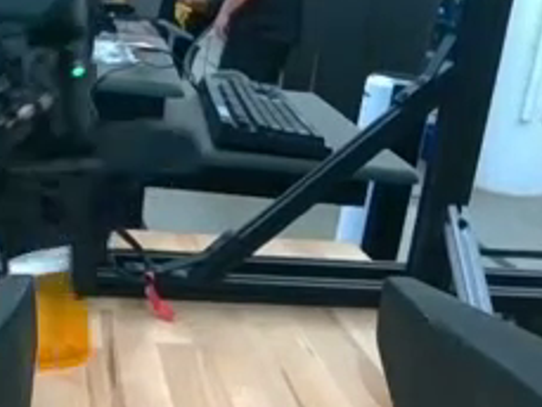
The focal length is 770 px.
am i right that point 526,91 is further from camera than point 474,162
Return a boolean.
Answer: true
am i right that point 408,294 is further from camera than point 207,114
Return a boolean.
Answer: false
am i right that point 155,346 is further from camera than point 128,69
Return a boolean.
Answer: false
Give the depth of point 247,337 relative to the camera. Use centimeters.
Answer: 64.7cm
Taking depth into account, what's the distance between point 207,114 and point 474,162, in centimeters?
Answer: 50.9cm
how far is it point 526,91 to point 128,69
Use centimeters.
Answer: 337.7cm
